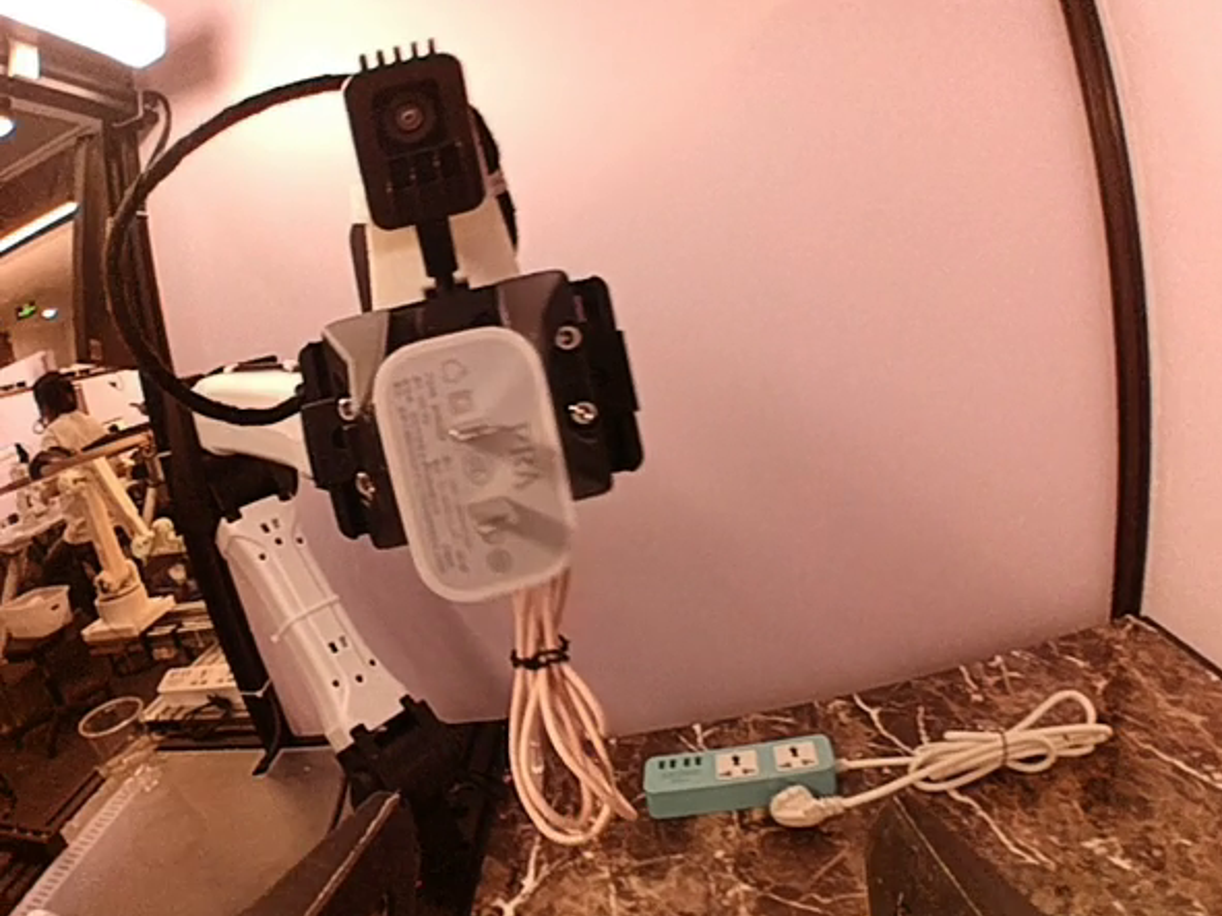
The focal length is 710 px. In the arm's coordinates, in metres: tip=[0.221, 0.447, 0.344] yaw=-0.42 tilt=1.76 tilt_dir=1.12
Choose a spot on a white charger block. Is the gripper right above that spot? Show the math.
White charger block: at (466, 414)
Going straight down, the gripper lands: below the image
Gap right in the image: about -0.018 m
Gap up in the image: about 0.028 m
Image right, in the arm's axes = (cos(yaw), sin(yaw)) = (cos(-0.42), sin(-0.42)) = (0.913, -0.408)
Image up, in the arm's axes = (-sin(yaw), cos(yaw)) = (0.408, 0.913)
Move = gap right * image right + gap up * image up = -0.018 * (0.913, -0.408) + 0.028 * (0.408, 0.913) = (-0.005, 0.033) m
Target = tip + move = (0.221, 0.447) + (-0.005, 0.033) = (0.216, 0.480) m
Length of the move = sqrt((-0.005)^2 + 0.033^2) = 0.033 m
Lined up (within 0.02 m)? 0.033 >= 0.02, so no
